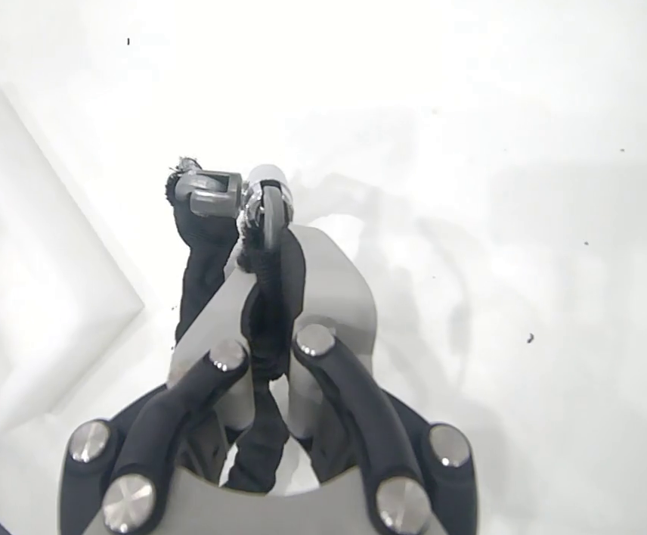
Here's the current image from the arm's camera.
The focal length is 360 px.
What's the range from the camera to pixel (510, 236)?
Options: 0.367 m | 0.259 m | 0.183 m
Answer:
0.183 m
Out of pixel (155, 402) and pixel (462, 382), which one is the farther away?
Options: pixel (155, 402) | pixel (462, 382)
Answer:
pixel (462, 382)
Estimate how far from the lens pixel (524, 343) is.
Options: 0.185 m | 0.108 m
Answer:
0.185 m
How far off is pixel (1, 430) from whoever took this picture?
Options: 0.108 m | 0.237 m
Answer:
0.237 m
What's the depth to pixel (331, 357)?
Options: 0.079 m | 0.139 m | 0.425 m | 0.243 m
Answer:
0.079 m
Please determine how far apart pixel (155, 402) and pixel (524, 343) are.
Options: 0.084 m | 0.121 m | 0.173 m
Answer:
0.173 m
How far does the camera sit from pixel (603, 85)?
Options: 0.036 m | 0.078 m | 0.363 m | 0.168 m
Answer:
0.168 m
I need the actual distance from pixel (1, 430) to pixel (603, 85), not the on-screen one.
Options: 0.937 m | 0.426 m
Answer:
0.426 m
